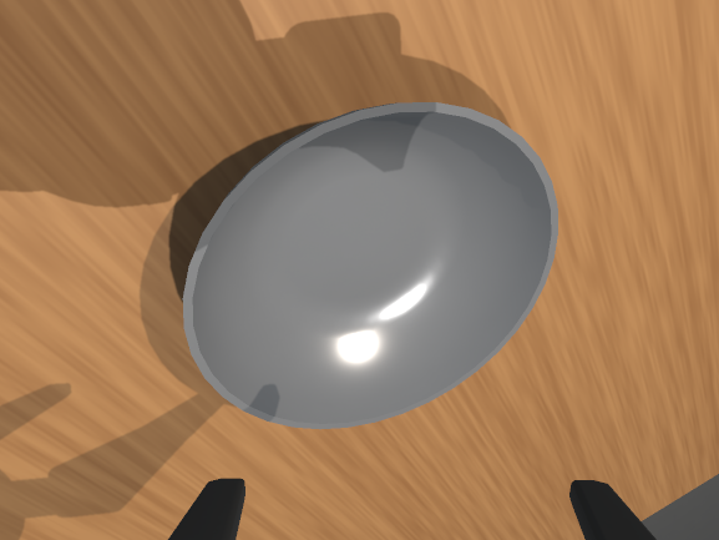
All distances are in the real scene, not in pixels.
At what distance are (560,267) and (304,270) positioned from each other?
0.128 metres

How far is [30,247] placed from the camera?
226 mm

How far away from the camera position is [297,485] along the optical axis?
34.8cm

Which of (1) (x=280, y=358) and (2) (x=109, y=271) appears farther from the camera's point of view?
(1) (x=280, y=358)

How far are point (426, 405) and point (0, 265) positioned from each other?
20.6 cm

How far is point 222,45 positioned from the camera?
0.208 meters

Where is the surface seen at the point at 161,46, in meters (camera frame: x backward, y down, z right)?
(-0.203, -0.066, -0.059)

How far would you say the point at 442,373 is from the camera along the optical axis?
28.6 cm

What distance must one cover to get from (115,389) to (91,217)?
0.261 feet

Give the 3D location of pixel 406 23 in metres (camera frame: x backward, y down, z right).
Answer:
(-0.224, -0.081, 0.016)

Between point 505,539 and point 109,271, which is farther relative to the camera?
point 505,539

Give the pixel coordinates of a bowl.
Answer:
[370,265]

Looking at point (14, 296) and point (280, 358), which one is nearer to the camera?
point (14, 296)

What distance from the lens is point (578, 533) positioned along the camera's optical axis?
19.40 inches

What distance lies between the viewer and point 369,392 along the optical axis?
0.931ft

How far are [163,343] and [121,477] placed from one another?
0.252ft

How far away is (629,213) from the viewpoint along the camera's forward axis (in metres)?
0.313

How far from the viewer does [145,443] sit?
294 millimetres
